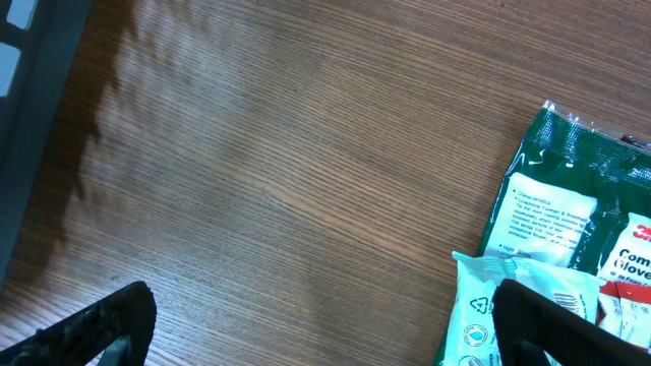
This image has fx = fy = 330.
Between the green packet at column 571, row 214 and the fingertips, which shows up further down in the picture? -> The fingertips are further down in the picture.
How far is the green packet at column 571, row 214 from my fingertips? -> Around 18.3 centimetres to the green packet at column 571, row 214.
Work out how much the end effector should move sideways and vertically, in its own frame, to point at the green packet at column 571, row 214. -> Shift 15.0 centimetres right and 3.2 centimetres down.
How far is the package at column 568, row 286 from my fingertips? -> Around 16.5 centimetres to the package at column 568, row 286.
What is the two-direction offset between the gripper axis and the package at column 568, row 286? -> Move 13.7 centimetres right and 6.1 centimetres down.
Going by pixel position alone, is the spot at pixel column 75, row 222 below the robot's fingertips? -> No.
